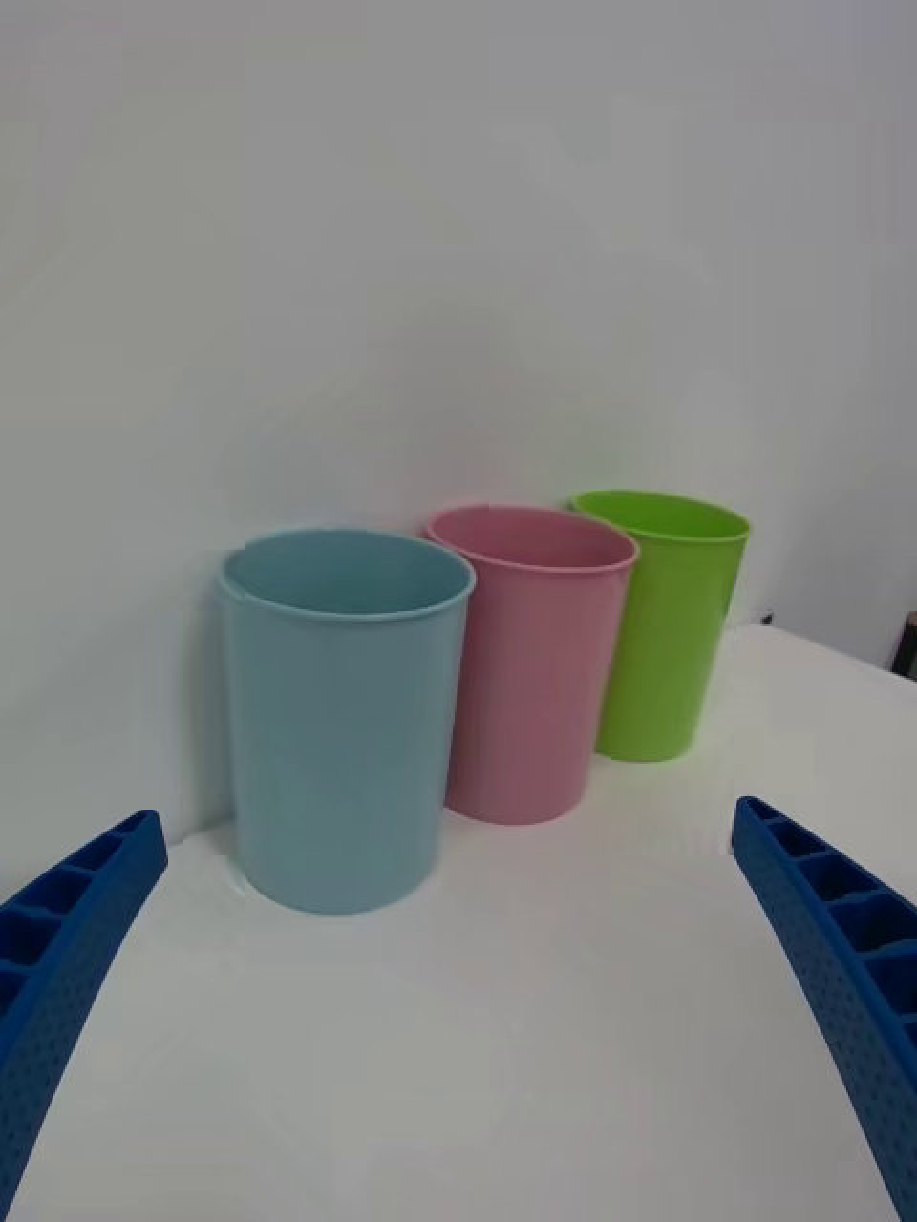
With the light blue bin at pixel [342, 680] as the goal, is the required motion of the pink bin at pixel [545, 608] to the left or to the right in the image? Left.
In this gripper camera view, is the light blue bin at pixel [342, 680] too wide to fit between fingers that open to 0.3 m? No.
